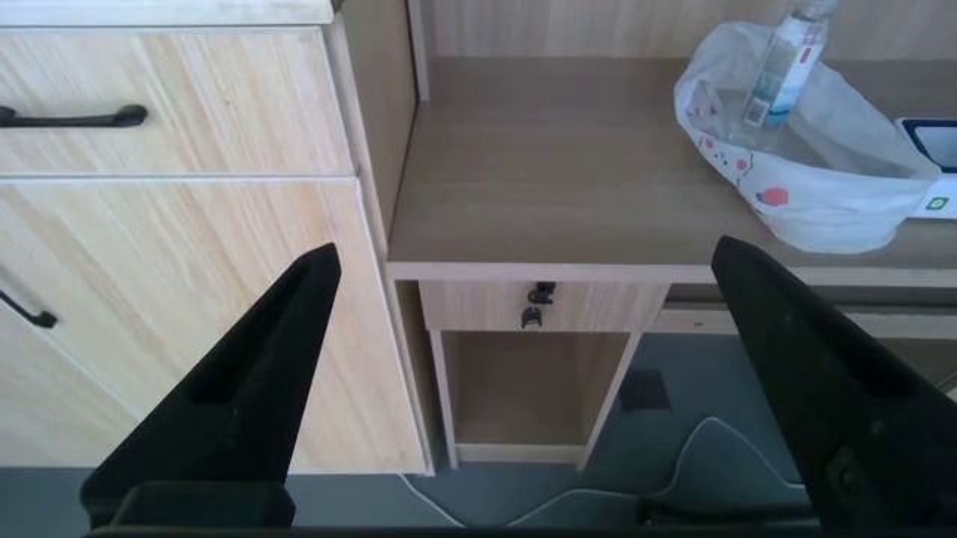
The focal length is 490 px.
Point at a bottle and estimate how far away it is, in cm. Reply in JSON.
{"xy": [799, 39], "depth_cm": 54.7}
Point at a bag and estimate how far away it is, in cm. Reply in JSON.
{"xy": [832, 192], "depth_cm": 49.5}
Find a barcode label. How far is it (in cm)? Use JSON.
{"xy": [758, 106], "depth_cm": 61.0}
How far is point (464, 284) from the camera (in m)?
0.57
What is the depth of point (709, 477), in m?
1.07
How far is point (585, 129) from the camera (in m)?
0.69
